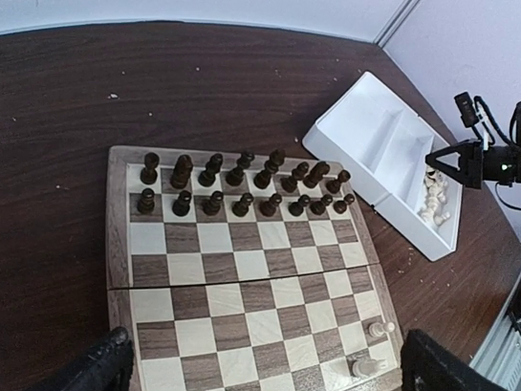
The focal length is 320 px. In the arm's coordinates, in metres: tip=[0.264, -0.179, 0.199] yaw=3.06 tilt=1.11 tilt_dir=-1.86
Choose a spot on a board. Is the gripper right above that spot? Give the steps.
Board: pixel (252, 308)
Going straight down, the gripper lands at: (185, 372)
Error right in the picture ~ 0.054 m
Error up in the picture ~ 0.062 m
Picture right, in the arm's axes = (cos(yaw), sin(yaw)) = (cos(3.06), sin(3.06)) = (-0.997, 0.082)
Picture up, in the arm's axes = (-sin(yaw), cos(yaw)) = (-0.082, -0.997)
Move = error right * picture right + error up * picture up = 0.054 * (-0.997, 0.082) + 0.062 * (-0.082, -0.997) = (-0.059, -0.057) m
Target = tip + move = (0.264, -0.179) + (-0.059, -0.057) = (0.205, -0.236) m
Distance to move = sqrt((-0.059)**2 + (-0.057)**2) = 0.082 m
Lined up (within 0.02 m)? 0.082 >= 0.02, so no
